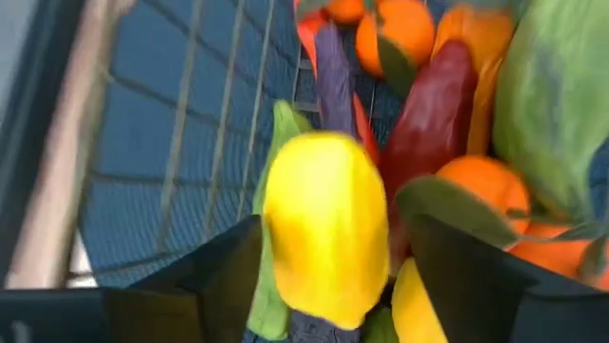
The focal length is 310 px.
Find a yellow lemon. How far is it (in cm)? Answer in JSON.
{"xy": [324, 214], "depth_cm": 9.4}
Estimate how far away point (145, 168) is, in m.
0.22
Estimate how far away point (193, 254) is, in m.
0.07
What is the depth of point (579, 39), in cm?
11.5
